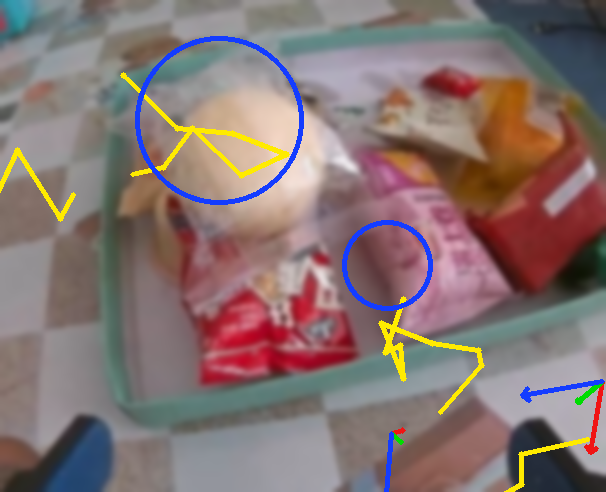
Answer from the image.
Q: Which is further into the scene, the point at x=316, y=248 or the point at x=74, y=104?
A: the point at x=74, y=104
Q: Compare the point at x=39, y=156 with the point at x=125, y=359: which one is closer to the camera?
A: the point at x=125, y=359
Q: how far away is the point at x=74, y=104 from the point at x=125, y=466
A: approx. 277 millimeters
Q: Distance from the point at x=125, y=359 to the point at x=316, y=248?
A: approx. 96 millimeters
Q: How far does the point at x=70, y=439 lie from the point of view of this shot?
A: approx. 86 millimeters
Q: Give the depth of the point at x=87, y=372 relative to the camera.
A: approx. 203 millimeters
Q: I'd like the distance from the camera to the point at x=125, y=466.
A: approx. 177 millimeters
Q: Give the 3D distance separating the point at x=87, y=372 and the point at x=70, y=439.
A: approx. 129 millimeters
